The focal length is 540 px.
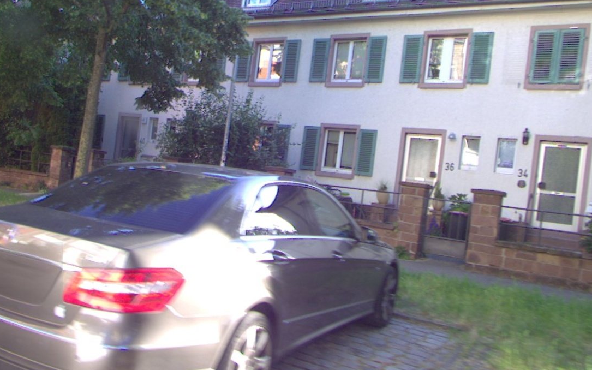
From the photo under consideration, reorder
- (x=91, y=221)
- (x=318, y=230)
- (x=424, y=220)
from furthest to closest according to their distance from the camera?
(x=424, y=220) > (x=318, y=230) > (x=91, y=221)

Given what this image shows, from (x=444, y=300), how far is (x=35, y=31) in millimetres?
9517

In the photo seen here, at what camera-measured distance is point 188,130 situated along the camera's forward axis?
15981 millimetres

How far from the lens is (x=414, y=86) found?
52.0 ft

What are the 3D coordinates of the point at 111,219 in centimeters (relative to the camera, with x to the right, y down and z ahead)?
(-108, 19, 307)

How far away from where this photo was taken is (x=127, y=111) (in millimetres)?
21101

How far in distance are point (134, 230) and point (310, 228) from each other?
5.00ft

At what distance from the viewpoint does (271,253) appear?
136 inches

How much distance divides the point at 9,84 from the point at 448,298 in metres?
10.3

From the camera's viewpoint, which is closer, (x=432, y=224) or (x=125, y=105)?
(x=432, y=224)

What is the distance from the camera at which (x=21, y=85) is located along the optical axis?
12.4m

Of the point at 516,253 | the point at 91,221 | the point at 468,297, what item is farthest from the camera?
the point at 516,253

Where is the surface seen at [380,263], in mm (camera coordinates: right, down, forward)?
(829, 744, 5389)

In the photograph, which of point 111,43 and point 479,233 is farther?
point 111,43

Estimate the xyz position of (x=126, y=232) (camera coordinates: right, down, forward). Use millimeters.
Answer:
(-901, 240, 2809)

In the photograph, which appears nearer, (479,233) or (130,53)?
(479,233)

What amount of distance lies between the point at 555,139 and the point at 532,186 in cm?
125

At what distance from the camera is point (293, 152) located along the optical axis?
1752 centimetres

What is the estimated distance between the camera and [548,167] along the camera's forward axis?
14.2 metres

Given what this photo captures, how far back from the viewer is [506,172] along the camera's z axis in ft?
48.2

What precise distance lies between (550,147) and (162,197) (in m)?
13.4

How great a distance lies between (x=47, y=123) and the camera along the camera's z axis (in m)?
17.7

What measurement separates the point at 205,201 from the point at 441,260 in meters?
9.36
